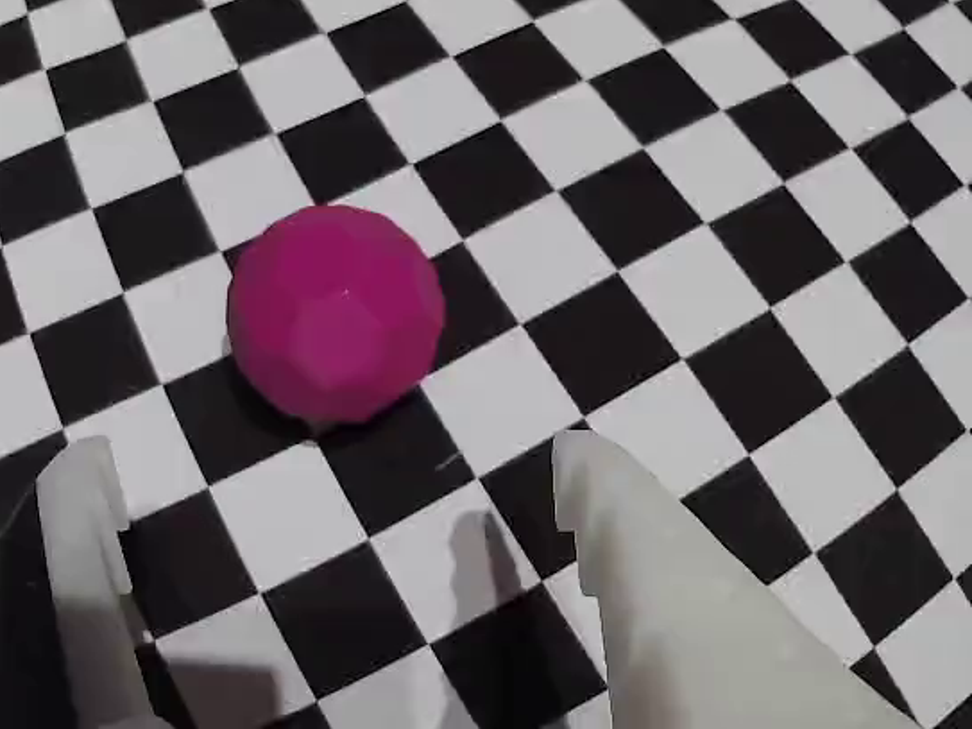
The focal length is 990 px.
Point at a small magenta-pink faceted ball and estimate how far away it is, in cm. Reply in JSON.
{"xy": [337, 307], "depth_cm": 13.7}
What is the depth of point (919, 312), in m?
0.168
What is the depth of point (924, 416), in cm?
15.8
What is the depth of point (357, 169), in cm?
18.6
